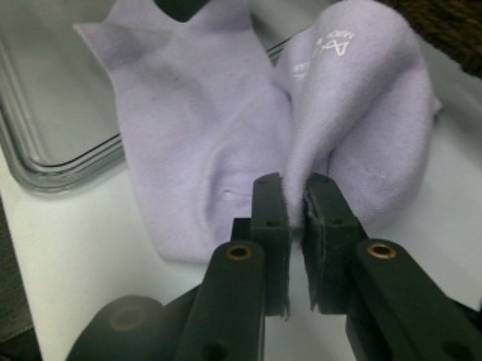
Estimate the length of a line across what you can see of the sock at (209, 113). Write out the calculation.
True span ≈ 8.0 cm
Endpoints: (123, 144), (276, 89)
Span in pixels = √((276 - 123)² + (144 - 89)²) = 163 px
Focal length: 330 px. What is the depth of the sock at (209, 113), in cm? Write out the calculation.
Distance = focal length × true span / span in pixels = 330 × 8.0 / 163 = 16.2 cm
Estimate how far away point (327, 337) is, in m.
0.115
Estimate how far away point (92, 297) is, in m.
0.130
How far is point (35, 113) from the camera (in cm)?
17.7
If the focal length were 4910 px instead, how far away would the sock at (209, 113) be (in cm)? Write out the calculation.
Distance = focal length × true span / span in pixels = 4910 × 8.0 / 163 = 241.0 cm
